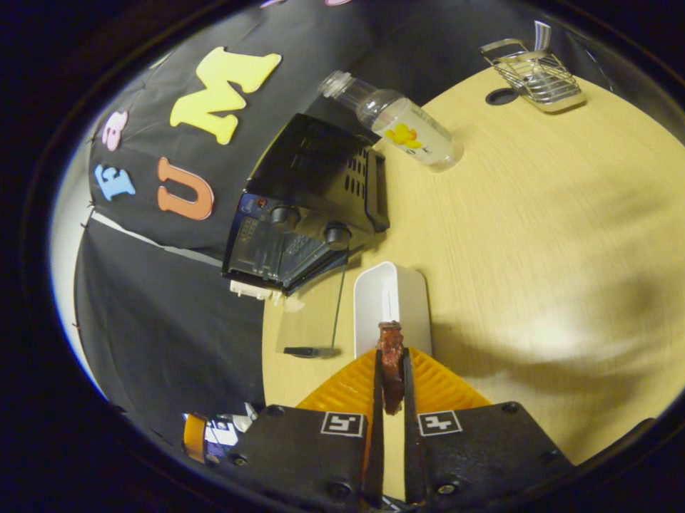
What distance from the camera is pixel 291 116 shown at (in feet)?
1.610

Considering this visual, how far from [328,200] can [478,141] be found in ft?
0.692

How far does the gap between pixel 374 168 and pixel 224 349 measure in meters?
1.187

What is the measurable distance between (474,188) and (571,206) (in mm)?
115

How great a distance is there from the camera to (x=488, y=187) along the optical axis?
0.197 meters

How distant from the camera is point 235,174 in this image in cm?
67.1

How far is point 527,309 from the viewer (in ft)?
0.423

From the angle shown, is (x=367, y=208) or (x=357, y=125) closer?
(x=367, y=208)

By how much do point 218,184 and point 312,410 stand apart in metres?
0.851

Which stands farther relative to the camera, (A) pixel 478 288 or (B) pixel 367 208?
(B) pixel 367 208

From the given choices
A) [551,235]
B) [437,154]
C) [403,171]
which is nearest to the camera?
[551,235]

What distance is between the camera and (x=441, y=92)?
375 mm

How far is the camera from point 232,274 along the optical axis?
1.536ft

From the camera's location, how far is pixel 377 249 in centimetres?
33.2

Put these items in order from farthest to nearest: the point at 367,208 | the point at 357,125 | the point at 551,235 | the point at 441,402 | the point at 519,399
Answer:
the point at 357,125, the point at 367,208, the point at 551,235, the point at 519,399, the point at 441,402

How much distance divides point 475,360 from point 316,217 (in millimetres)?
228

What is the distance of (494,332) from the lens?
0.148 m

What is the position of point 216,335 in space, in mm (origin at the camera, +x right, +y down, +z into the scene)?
(-652, 426, 964)

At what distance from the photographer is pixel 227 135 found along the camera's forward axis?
1.767ft

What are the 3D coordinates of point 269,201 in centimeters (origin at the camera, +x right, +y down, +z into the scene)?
(-7.9, -6.4, 22.9)

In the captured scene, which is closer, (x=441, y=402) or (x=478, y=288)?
(x=441, y=402)

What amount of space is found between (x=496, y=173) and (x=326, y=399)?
10.51 inches

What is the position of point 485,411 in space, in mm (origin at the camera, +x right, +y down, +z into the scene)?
(48, 65, 53)
